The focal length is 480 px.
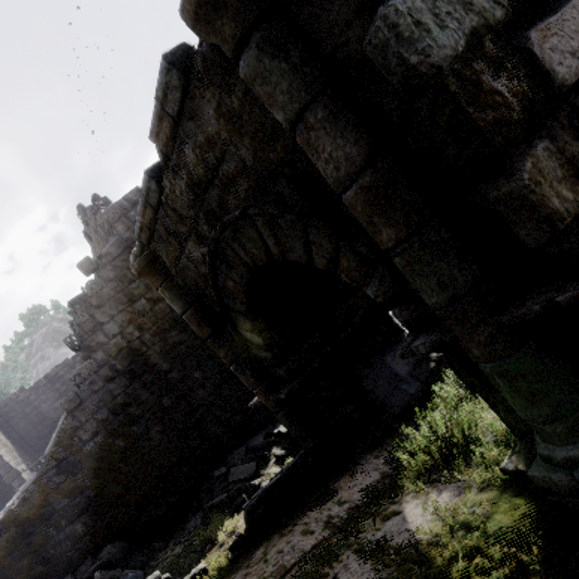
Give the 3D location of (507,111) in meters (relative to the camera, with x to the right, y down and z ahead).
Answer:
(1.49, -1.18, 3.37)

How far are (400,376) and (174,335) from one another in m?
6.98

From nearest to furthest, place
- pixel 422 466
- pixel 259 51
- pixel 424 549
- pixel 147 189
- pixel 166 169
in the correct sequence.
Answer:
pixel 259 51
pixel 424 549
pixel 422 466
pixel 166 169
pixel 147 189

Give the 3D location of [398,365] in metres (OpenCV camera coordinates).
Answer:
(2.13, 1.51, 9.07)

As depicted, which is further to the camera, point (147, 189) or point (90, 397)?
point (90, 397)

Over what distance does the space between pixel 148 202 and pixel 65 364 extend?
87.4ft

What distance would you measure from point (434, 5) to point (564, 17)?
1.37 meters

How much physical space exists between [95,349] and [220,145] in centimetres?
921

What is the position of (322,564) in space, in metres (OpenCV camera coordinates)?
(0.41, 3.39, 5.45)

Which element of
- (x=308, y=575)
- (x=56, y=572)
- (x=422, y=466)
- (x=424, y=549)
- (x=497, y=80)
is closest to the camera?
(x=497, y=80)

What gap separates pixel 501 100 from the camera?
3380 millimetres

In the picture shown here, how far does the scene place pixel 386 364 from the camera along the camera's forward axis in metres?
9.04

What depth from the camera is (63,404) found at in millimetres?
12237

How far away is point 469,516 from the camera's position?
4.63 meters

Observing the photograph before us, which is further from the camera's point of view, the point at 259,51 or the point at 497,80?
the point at 259,51

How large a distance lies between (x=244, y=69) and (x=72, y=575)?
1178 centimetres

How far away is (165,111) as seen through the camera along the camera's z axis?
564 cm

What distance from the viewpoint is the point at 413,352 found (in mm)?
4768

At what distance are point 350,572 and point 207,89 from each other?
527cm

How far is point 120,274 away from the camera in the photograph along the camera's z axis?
44.2ft

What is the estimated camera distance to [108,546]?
438 inches

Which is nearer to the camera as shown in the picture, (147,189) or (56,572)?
(147,189)

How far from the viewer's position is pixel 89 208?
15234 mm
